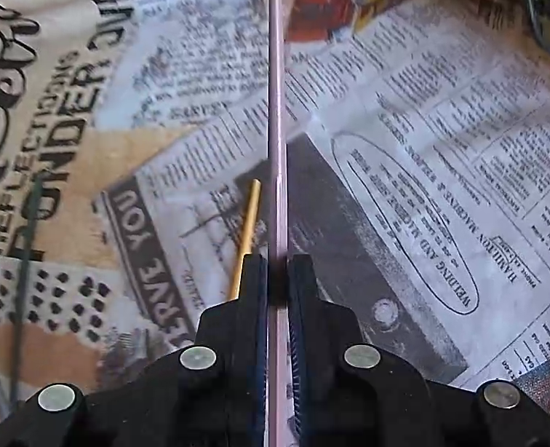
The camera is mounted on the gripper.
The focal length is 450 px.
I want to know how far the point at 216,420 is from the camera.
[a] 0.479 m
[b] 0.256 m
[c] 0.136 m
[d] 0.073 m
Answer: d
I want to know how far the point at 213,115 is from the camera.
[a] 0.303 m
[b] 1.331 m
[c] 0.635 m
[d] 2.789 m
Answer: a
I want to know how far the point at 181,412 is from the camera.
[a] 0.033 m
[b] 0.072 m
[c] 0.015 m
[d] 0.154 m
Answer: b
I want to know how far the point at 140,277 is from the camera.
[a] 0.522 m
[b] 0.370 m
[c] 0.262 m
Answer: c
I want to know how far the point at 47,343 is from the camera.
[a] 0.536 m
[b] 0.122 m
[c] 0.058 m
[d] 0.255 m
Answer: d
I want to know how far the point at 182,108 is from the camera.
[a] 0.574 m
[b] 0.313 m
Answer: b
So how far away from us is the point at 508,86 in this picture?
[a] 1.445 m
[b] 0.260 m
[c] 0.816 m
[d] 0.461 m
Answer: b
What's the length of the vector from the point at 47,343 to the point at 181,412?
[a] 0.229 m
[b] 0.500 m
Answer: a
